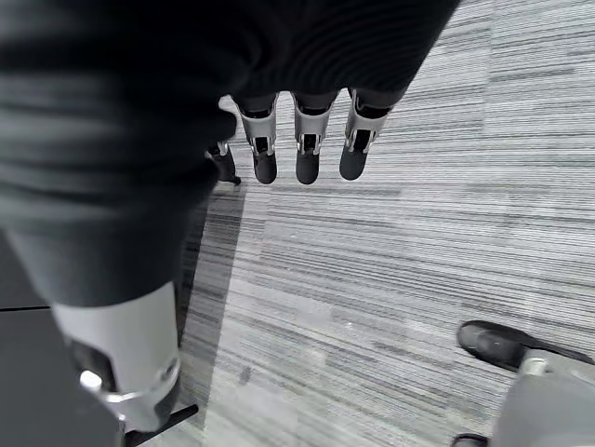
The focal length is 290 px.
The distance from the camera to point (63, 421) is 19 inches.
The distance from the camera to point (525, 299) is 19 inches.
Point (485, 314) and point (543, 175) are 10 inches apart.
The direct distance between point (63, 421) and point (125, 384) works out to 23 inches.
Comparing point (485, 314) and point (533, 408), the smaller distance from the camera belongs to point (533, 408).
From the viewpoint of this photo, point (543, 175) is 19 inches away.
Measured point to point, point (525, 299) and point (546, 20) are 19 inches apart.
